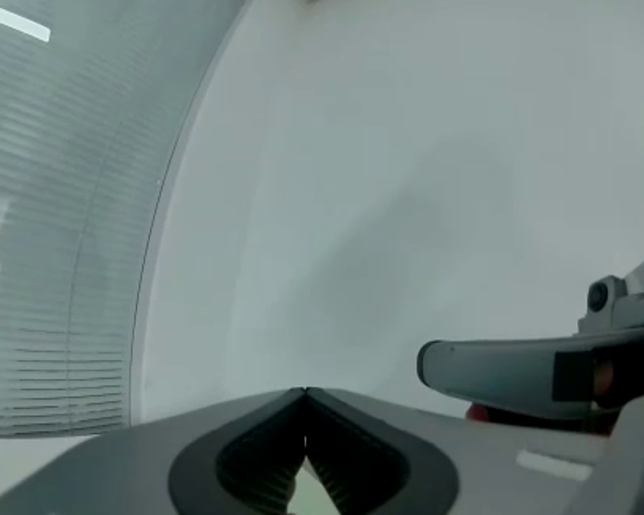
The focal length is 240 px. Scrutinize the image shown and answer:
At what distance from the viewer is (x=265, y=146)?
0.77m

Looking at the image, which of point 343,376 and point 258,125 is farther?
point 258,125

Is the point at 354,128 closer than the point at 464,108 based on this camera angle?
No

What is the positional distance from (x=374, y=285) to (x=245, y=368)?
0.44 m

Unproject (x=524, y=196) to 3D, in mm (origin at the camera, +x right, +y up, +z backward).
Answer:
(392, 123, -381)

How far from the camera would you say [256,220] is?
0.72m

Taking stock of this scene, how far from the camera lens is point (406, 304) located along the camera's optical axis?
45.7cm

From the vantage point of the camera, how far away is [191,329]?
56.5cm

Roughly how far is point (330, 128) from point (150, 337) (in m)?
0.72

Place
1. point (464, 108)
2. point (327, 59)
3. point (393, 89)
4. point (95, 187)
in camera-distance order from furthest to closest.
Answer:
1. point (327, 59)
2. point (393, 89)
3. point (464, 108)
4. point (95, 187)

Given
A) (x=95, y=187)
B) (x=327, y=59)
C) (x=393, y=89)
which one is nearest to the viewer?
(x=95, y=187)

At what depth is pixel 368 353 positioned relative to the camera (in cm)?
47.1

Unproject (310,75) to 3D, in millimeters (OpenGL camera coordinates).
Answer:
(-36, 648, -738)

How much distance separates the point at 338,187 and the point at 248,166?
331 millimetres

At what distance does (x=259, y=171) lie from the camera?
2.486 ft

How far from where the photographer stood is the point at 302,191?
2.127 feet

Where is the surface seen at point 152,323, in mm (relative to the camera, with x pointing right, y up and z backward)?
(-401, -151, -474)

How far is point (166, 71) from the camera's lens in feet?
1.53

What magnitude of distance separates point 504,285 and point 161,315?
0.74m

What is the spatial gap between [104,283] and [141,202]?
0.645 feet

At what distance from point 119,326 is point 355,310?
529 mm

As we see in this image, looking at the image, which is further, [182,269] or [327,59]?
[327,59]

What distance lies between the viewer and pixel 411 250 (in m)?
0.47
